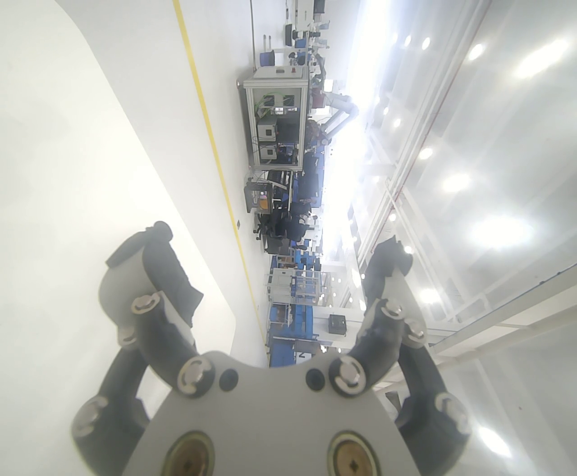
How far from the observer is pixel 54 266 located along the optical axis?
21.7 cm

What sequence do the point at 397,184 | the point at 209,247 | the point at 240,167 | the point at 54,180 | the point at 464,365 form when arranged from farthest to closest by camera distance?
the point at 397,184 → the point at 464,365 → the point at 240,167 → the point at 209,247 → the point at 54,180

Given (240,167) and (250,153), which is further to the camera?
(250,153)

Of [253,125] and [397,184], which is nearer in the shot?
[253,125]

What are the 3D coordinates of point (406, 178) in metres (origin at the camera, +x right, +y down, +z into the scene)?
(3.606, -1.612, 5.621)

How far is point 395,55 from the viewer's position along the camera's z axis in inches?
206.14

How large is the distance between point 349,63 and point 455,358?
7.286 meters

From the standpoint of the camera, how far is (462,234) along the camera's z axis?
402.0 centimetres

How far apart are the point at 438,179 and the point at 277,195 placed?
3.920m

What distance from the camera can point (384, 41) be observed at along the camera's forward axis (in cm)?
505.8

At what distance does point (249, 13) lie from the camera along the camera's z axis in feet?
9.098

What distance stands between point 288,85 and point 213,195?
1820mm

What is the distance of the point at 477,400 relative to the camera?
3.602 meters

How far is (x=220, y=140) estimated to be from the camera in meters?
2.188

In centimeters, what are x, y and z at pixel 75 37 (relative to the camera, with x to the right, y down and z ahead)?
(-22.7, -22.4, 22.6)

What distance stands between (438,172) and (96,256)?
619.3cm

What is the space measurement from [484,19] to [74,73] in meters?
7.185

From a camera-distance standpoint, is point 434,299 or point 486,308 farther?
point 434,299

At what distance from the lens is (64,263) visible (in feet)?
0.741

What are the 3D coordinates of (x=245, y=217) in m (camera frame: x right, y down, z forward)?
(-0.535, -0.308, 3.346)

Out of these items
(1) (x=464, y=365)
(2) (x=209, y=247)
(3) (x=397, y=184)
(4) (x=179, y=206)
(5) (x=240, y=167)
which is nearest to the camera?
(4) (x=179, y=206)

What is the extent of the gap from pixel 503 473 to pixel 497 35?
7.509 metres

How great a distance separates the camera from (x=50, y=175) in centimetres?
20.9
